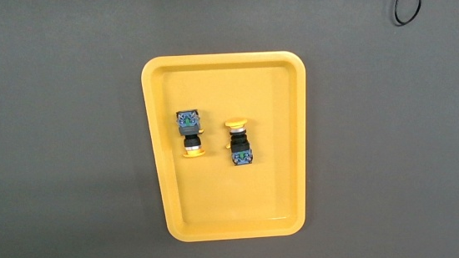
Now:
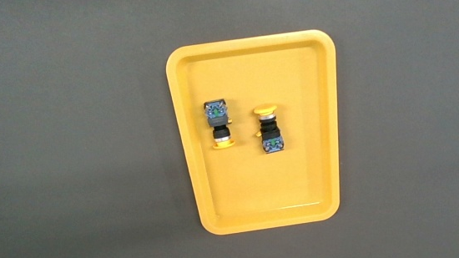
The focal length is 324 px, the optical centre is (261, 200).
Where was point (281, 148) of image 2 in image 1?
[250, 161]
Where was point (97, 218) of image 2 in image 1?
[65, 216]
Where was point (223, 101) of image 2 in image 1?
[195, 111]
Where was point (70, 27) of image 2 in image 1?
[52, 30]
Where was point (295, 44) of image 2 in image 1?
[268, 63]
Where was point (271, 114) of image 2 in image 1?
[241, 128]
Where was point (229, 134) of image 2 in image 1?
[199, 144]
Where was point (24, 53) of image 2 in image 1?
[4, 50]
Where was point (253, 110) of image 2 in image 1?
[224, 123]
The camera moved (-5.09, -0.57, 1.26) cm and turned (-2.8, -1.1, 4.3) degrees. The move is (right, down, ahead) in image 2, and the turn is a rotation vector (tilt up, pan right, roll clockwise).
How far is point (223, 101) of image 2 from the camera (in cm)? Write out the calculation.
In image 1: (195, 111)
Lens distortion: small
With the camera's turn undone = (195, 111) rotated by (2.8, 1.1, -4.3) degrees = (193, 99)
Parallax in x = 193 − 223 = -30 px
Pixels from centre = 193 − 261 = -68 px
Depth = (focal length × move right − pixels from centre × move ahead) ÷ parallax = (324 × (-5.09) − (-68) × 1.26) ÷ (-30) = (-1649.16 − (-85.68)) ÷ (-30) = -1563.48 ÷ (-30) = 52.1 cm
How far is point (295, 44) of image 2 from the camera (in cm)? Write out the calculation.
In image 1: (268, 63)
Lens distortion: small
With the camera's turn undone = (268, 63) rotated by (2.8, 1.1, -4.3) degrees = (263, 44)
Parallax in x = 263 − 295 = -32 px
Pixels from centre = 263 − 261 = 2 px
Depth = (focal length × move right − pixels from centre × move ahead) ÷ parallax = (324 × (-5.09) − 2 × 1.26) ÷ (-32) = (-1649.16 − 2.52) ÷ (-32) = -1651.68 ÷ (-32) = 51.6 cm
